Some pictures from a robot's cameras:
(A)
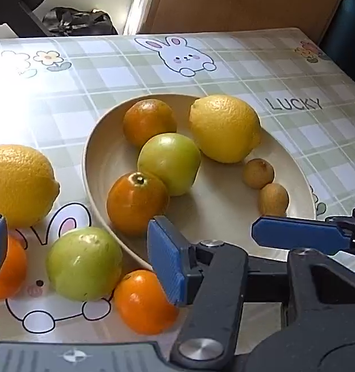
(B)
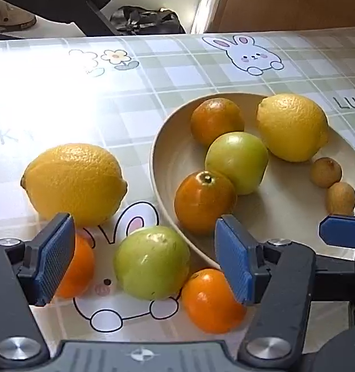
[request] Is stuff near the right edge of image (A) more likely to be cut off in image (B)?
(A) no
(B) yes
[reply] (B) yes
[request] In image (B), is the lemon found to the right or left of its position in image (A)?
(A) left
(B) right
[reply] (B) right
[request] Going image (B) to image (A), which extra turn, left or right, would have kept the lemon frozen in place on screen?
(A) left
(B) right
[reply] (A) left
